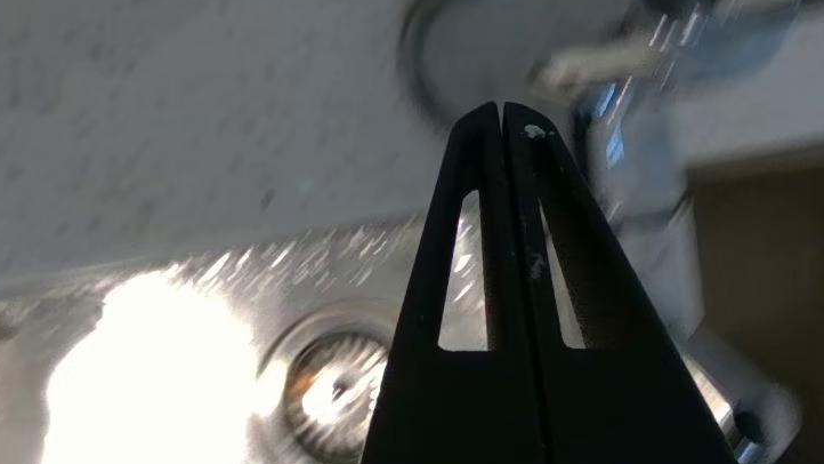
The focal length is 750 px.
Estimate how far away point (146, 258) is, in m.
0.191
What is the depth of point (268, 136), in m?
0.203
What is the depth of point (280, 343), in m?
0.408
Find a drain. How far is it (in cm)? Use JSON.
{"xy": [332, 385], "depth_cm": 42.1}
